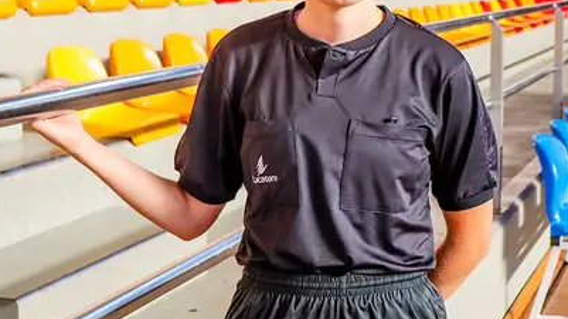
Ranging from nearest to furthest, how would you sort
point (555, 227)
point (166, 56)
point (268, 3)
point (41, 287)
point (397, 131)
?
point (397, 131) < point (41, 287) < point (555, 227) < point (166, 56) < point (268, 3)

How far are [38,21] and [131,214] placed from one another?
1.09 m

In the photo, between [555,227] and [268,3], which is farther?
[268,3]

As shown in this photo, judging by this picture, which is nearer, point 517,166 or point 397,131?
point 397,131

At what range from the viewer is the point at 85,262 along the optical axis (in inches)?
98.9

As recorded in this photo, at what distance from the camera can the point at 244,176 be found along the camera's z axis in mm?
1200

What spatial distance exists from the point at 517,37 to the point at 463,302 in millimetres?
6197

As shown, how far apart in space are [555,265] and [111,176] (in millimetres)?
2870

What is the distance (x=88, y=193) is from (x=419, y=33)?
1.88m

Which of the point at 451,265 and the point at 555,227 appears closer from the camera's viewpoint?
the point at 451,265

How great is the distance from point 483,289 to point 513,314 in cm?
52

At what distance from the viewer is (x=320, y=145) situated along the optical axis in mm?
1143

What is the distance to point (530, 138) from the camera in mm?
5129

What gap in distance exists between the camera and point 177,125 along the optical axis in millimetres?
3363

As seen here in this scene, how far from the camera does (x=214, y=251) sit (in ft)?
6.17

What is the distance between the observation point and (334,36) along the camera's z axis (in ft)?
3.83

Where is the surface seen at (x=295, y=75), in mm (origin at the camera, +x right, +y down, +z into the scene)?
(11, -82, 1162)

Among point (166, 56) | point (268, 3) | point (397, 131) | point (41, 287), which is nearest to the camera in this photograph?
point (397, 131)

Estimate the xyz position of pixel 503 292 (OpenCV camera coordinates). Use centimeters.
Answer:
(63, 38, 341)

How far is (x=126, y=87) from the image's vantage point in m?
1.49

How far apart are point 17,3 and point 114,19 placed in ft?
1.64

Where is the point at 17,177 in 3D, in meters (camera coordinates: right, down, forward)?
(-0.59, 0.04, 2.66)

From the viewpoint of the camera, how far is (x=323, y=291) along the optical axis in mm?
1165
